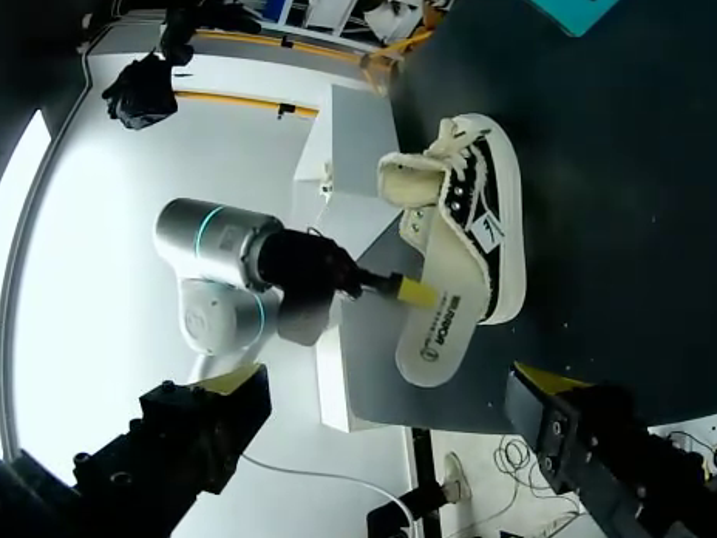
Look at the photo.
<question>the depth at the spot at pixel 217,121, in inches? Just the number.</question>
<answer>73.2</answer>
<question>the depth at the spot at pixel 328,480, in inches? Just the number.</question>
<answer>58.1</answer>
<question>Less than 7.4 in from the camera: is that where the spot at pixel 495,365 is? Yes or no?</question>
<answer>no</answer>
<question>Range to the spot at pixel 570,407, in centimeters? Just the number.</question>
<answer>6.2</answer>
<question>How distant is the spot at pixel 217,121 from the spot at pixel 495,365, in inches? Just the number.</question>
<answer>85.1</answer>
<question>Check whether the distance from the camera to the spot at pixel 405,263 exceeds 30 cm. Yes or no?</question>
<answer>yes</answer>
